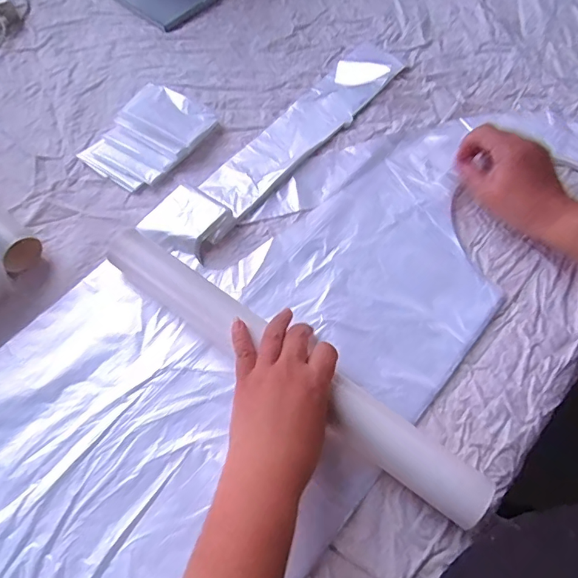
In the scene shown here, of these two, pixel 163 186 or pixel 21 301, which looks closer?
pixel 21 301

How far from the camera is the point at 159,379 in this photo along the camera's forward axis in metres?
0.390

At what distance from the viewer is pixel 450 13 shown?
2.017 ft

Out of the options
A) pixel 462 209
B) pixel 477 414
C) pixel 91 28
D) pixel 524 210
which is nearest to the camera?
pixel 477 414

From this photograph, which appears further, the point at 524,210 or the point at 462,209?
the point at 462,209

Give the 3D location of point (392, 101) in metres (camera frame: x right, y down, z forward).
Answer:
(0.121, -0.219, 0.546)

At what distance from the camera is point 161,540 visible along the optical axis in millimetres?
336

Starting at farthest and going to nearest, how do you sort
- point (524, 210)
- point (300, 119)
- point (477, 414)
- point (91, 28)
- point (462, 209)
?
point (91, 28) → point (300, 119) → point (462, 209) → point (524, 210) → point (477, 414)

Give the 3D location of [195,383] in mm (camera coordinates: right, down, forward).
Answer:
(-78, 79, 390)

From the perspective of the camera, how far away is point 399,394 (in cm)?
38.4

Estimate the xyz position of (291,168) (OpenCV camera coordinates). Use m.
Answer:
(0.003, -0.128, 0.497)

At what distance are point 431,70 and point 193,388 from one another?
467 millimetres

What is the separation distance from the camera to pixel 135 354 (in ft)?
1.320

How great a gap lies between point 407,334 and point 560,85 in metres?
0.383

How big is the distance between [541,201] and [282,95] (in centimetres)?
31.4

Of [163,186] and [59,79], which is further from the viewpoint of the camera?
[59,79]

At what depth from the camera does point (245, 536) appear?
0.263 meters

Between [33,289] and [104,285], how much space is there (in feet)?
0.222

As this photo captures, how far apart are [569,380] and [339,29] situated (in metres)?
0.500

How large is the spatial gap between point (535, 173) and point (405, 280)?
0.145 meters

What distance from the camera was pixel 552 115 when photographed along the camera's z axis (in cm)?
52.9

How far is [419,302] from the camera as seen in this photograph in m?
0.425

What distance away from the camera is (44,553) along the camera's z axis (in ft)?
1.082
